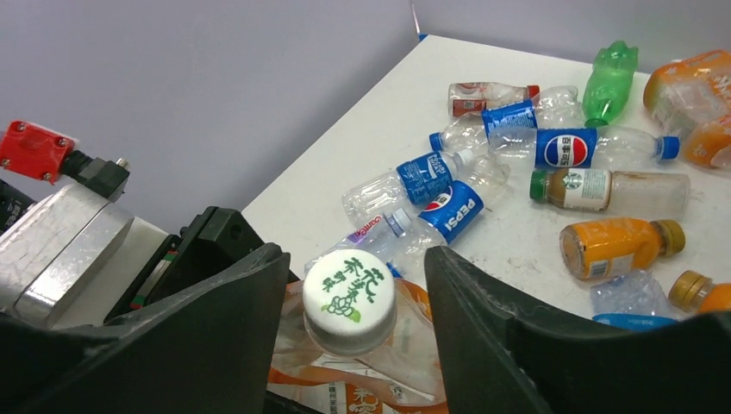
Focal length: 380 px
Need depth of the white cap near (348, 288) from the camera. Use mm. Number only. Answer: 112
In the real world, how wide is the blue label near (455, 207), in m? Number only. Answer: 0.074
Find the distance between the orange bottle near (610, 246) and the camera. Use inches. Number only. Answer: 16.0
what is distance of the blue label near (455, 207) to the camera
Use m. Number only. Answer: 0.507
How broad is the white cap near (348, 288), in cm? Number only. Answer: 2.7
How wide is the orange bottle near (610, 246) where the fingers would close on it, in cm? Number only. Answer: 6.2
